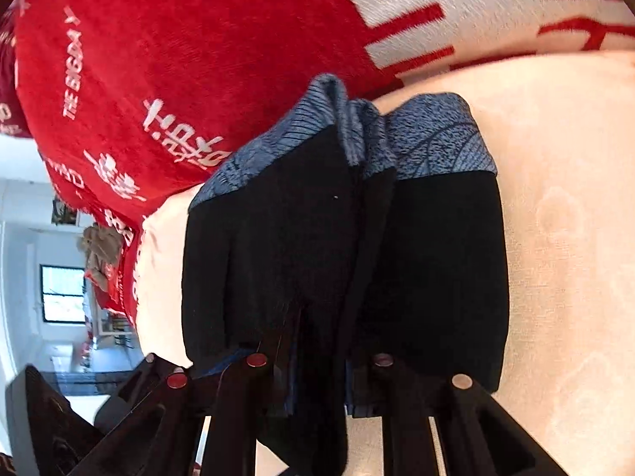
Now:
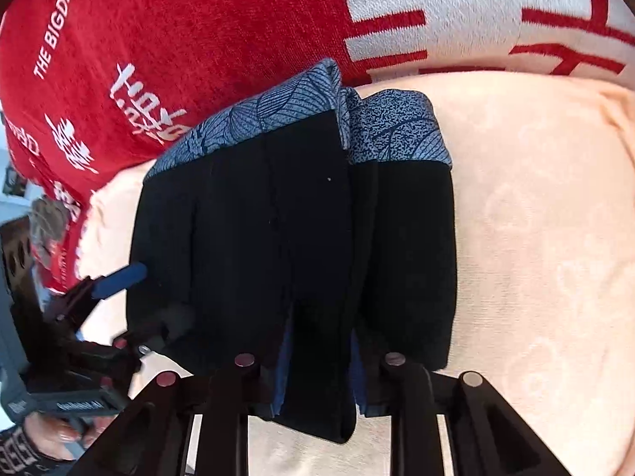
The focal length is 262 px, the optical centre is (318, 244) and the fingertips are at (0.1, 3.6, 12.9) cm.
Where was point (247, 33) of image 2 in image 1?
[263, 55]
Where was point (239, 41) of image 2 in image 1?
[258, 64]
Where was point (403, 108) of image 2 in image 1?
[438, 114]
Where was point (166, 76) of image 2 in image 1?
[195, 107]
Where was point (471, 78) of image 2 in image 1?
[504, 68]
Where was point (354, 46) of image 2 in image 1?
[376, 52]
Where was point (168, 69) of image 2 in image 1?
[194, 99]
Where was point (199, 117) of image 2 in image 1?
[236, 143]
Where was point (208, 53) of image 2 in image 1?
[230, 80]
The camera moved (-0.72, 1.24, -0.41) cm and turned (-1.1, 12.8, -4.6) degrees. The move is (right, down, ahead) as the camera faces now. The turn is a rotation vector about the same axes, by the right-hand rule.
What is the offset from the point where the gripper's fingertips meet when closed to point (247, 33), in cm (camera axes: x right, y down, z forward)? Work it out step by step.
Match in image 1: (263, 55)
Lens distortion: too large to triangulate
Depth ~ 13.7 cm
Right of the camera ~ -5.1 cm
Down from the camera ~ -15.2 cm
Offset = (right, down, depth) - fingertips = (-5.1, -15.2, 13.7) - (0.1, 3.6, 12.9) = (-5.2, -18.8, 0.8) cm
Between the fingers? no
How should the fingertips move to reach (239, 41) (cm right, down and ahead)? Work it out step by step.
Match in image 1: (258, 64)
Lens distortion: too large to triangulate
Depth ~ 14.4 cm
Right of the camera ~ -5.8 cm
Down from the camera ~ -15.1 cm
Offset = (right, down, depth) - fingertips = (-5.8, -15.1, 14.4) - (0.1, 3.6, 12.9) = (-5.9, -18.7, 1.5) cm
Between the fingers? no
